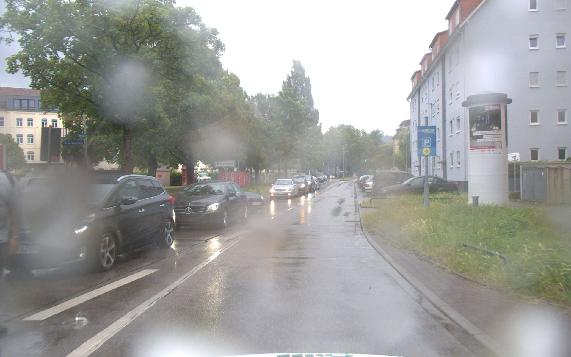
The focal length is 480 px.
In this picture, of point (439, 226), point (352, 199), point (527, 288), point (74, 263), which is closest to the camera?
point (527, 288)

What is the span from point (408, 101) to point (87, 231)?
69.8 metres

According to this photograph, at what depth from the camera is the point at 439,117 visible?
48.5 metres

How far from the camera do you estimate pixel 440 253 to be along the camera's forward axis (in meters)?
8.59

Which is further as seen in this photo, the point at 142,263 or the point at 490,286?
the point at 142,263

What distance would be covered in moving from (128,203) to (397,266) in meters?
4.93

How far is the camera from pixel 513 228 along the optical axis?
10145mm

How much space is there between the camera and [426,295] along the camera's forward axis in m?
6.28

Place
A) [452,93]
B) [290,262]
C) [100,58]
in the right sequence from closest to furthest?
[290,262] < [100,58] < [452,93]

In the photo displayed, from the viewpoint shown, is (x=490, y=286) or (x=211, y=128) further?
(x=211, y=128)

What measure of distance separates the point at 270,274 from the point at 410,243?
386cm

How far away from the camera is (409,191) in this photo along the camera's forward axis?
26635 mm

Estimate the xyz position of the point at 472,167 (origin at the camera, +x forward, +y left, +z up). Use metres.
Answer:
(17.59, -6.68, 0.29)

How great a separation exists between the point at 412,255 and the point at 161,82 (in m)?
12.6

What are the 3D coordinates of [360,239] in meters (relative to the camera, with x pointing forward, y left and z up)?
(12.50, -1.84, -1.57)

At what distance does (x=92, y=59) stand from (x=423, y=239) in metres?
12.4

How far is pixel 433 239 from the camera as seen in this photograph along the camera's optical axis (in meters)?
9.50

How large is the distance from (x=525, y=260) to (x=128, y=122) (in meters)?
15.0

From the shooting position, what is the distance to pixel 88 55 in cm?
1594

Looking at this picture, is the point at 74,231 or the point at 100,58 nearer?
the point at 74,231

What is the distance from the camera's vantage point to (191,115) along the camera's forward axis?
32229mm

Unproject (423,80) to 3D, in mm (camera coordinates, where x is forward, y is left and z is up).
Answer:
(57630, -15928, 10832)

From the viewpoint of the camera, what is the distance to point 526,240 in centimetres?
819
